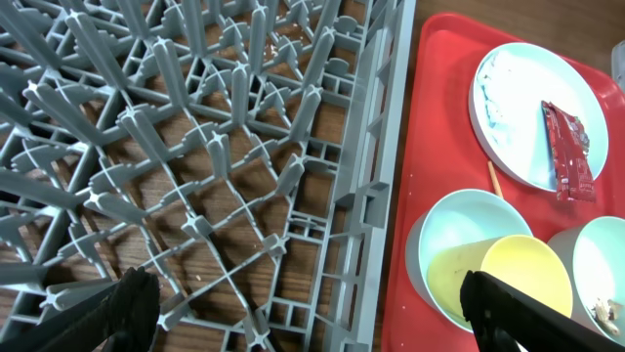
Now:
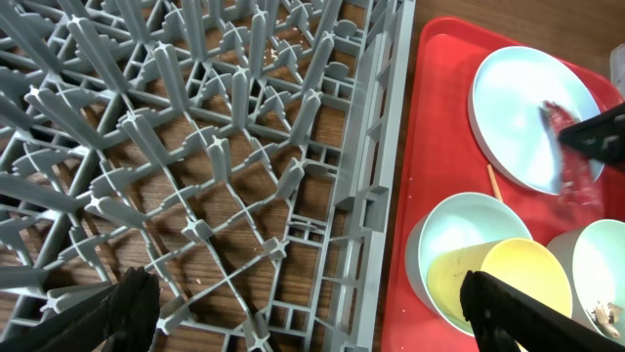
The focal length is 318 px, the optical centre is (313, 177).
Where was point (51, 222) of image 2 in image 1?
[50, 218]
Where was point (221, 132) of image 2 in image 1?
[220, 128]
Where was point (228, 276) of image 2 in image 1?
[227, 272]
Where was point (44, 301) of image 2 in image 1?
[43, 297]
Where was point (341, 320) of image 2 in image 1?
[341, 316]
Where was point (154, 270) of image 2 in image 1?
[154, 267]
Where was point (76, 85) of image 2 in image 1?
[75, 81]
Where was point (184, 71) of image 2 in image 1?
[183, 68]
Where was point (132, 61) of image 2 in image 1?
[131, 57]
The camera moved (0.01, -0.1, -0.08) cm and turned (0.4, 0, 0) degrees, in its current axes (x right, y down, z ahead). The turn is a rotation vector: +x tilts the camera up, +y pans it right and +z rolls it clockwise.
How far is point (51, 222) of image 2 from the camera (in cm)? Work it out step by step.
Match in image 1: (50, 218)
Lens distortion: small
Without the rotation = (50, 218) rotated by (-0.4, 0, 0) degrees = (50, 220)
Shift in y = 220 - 222 = -2 px, too small to triangulate
Depth: about 24.0 cm
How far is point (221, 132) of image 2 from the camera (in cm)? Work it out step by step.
Match in image 1: (220, 128)
Lens distortion: small
Without the rotation = (220, 128) rotated by (-0.4, 0, 0) degrees = (220, 130)
Shift in y = 130 - 132 = -2 px, too small to triangulate
Depth: about 27.6 cm
